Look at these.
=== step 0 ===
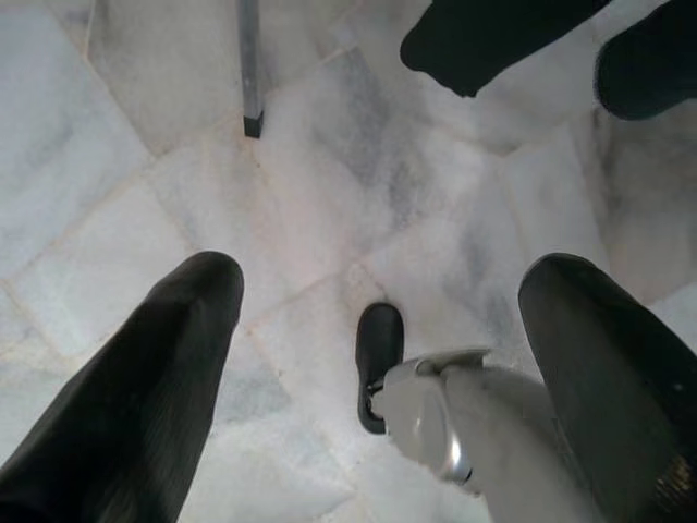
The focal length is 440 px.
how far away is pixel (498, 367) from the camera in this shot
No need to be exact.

30 centimeters

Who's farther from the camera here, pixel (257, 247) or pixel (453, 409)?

pixel (257, 247)

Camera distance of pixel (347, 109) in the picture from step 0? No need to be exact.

62 centimeters

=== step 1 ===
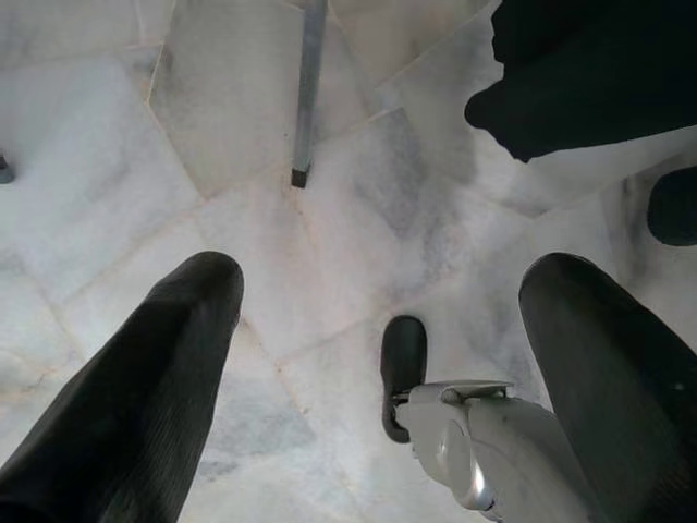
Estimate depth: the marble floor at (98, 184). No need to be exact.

64 centimeters

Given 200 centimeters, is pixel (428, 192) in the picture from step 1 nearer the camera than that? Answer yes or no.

yes

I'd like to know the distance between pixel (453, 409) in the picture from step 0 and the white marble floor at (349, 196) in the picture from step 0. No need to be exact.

40 centimeters

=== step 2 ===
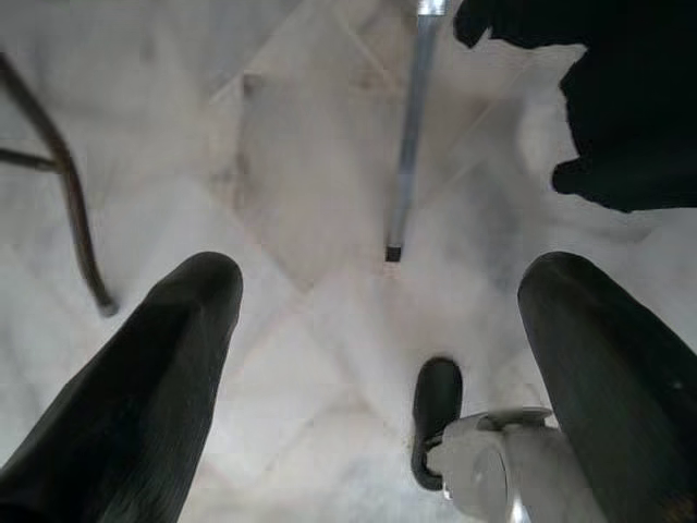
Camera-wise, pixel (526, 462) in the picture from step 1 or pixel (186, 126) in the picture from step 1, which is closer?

pixel (526, 462) in the picture from step 1

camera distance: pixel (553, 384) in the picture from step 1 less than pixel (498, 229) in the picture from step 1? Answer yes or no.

yes

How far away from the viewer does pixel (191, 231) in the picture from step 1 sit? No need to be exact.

65 centimeters

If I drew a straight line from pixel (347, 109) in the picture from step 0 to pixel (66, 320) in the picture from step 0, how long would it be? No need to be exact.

51 centimeters

